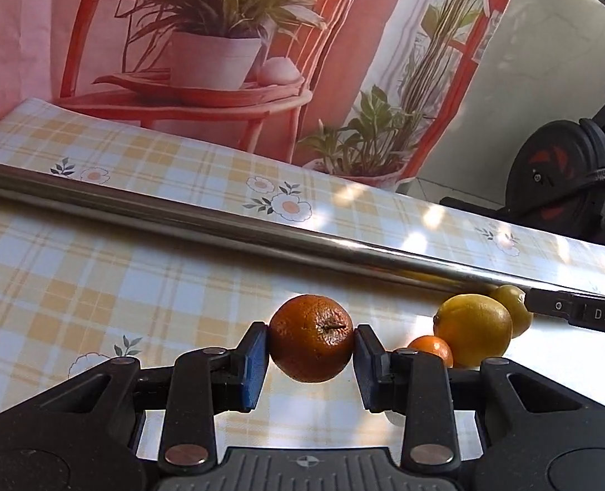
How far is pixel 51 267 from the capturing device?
9.92 inches

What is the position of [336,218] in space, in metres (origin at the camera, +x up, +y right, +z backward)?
(0.026, 0.033, -0.397)

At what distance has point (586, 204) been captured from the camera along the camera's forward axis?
1.038 metres

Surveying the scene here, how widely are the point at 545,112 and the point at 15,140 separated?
1.644 meters

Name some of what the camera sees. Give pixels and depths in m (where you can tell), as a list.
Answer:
- black exercise bike (589, 170): 1.038 m
- small brown stem scar (332, 327): 0.142 m
- long polished steel pole (217, 220): 0.302 m
- smaller yellow-green lemon (514, 309): 0.315 m
- large yellow lemon (474, 329): 0.278 m
- small bright orange mandarin (432, 349)

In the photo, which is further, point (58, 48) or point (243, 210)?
point (58, 48)

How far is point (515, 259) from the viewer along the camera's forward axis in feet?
1.466

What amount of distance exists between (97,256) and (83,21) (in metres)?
0.320

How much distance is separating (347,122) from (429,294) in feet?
1.832

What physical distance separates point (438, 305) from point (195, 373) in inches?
11.56

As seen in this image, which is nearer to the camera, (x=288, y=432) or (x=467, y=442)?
(x=288, y=432)

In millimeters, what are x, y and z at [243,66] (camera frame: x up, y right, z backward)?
(263, -88, -571)

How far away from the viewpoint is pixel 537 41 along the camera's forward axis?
1180 mm

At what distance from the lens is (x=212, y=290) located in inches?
11.29

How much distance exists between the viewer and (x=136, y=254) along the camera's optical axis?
11.30 inches

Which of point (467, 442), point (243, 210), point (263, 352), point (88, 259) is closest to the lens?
point (263, 352)

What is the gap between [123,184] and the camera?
337mm

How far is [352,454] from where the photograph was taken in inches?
2.41
